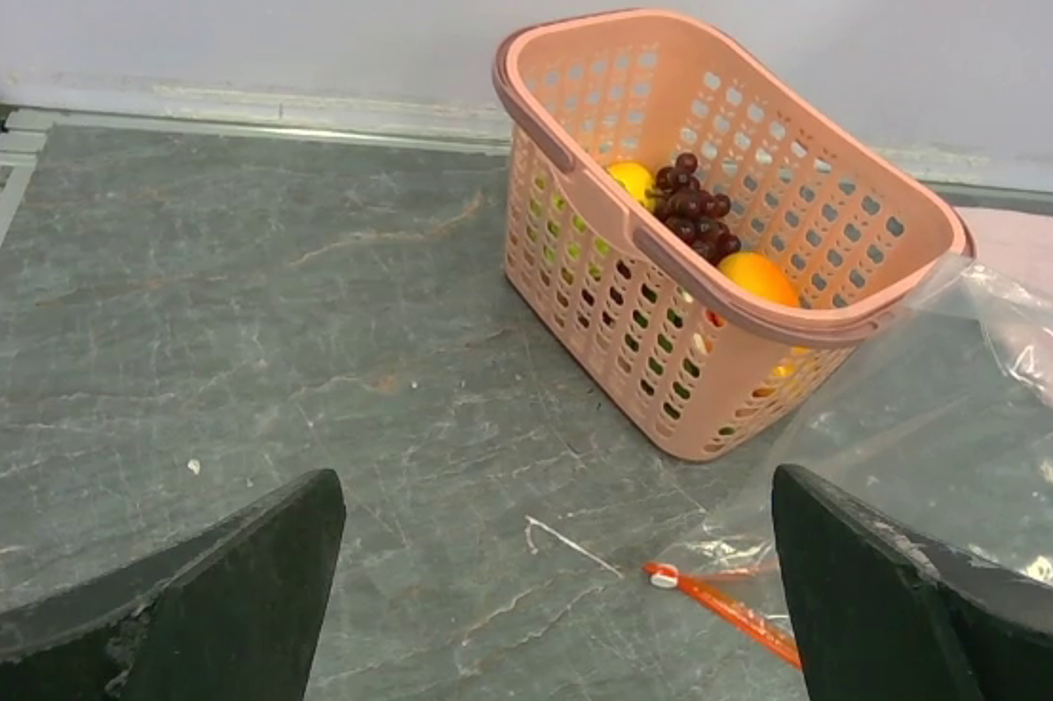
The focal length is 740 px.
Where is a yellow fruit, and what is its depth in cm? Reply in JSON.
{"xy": [643, 179], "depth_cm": 58.4}
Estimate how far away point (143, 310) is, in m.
0.50
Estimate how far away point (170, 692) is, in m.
0.08
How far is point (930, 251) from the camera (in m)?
0.45
